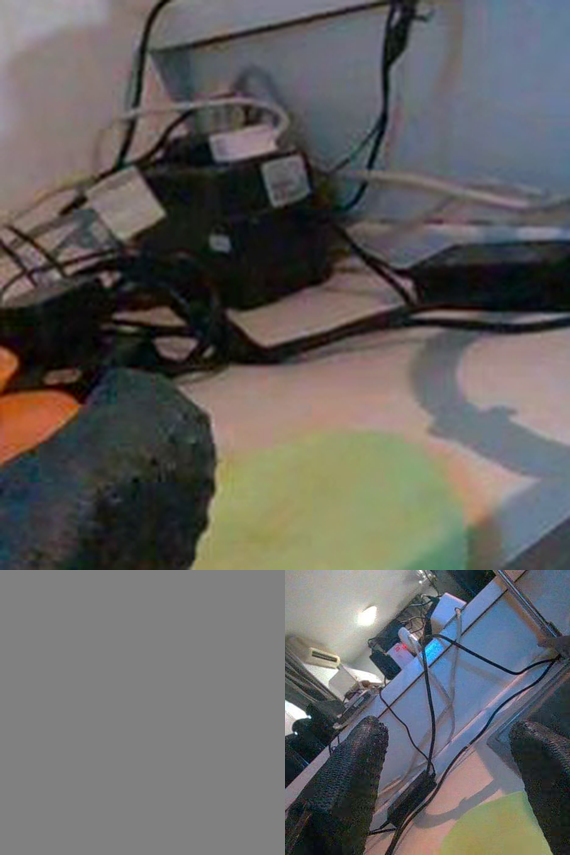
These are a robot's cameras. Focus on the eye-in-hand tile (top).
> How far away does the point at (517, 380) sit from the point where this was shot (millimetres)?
498
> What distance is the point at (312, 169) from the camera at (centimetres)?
81.0
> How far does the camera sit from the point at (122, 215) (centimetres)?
78.0
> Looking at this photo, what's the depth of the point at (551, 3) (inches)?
22.3
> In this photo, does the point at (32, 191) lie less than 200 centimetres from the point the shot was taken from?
yes
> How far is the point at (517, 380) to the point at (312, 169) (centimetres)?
35.7
